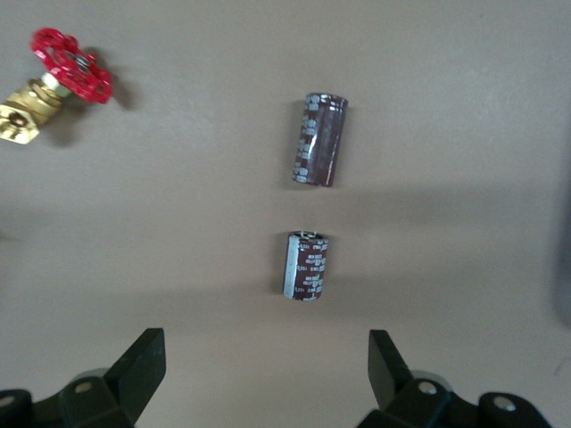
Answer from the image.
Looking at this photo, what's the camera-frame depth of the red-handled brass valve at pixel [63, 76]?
Approximately 20.7 centimeters
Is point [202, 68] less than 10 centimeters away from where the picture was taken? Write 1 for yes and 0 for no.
0
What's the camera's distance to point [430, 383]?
Approximately 10.5 centimeters
